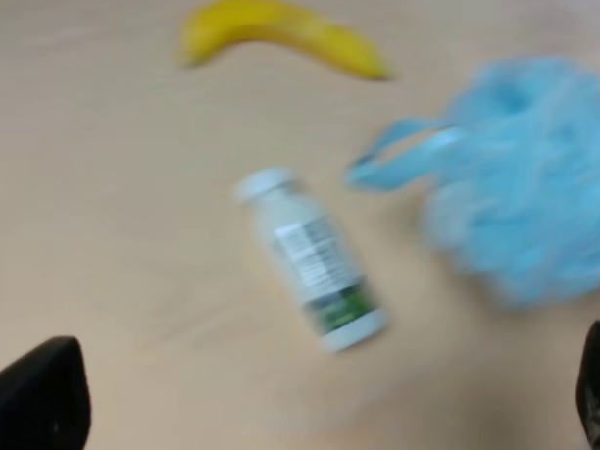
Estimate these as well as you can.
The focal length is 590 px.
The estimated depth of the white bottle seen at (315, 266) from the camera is 42.8 cm.
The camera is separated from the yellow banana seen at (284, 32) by 52.5 cm.
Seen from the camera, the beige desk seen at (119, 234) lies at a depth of 44.2 cm.
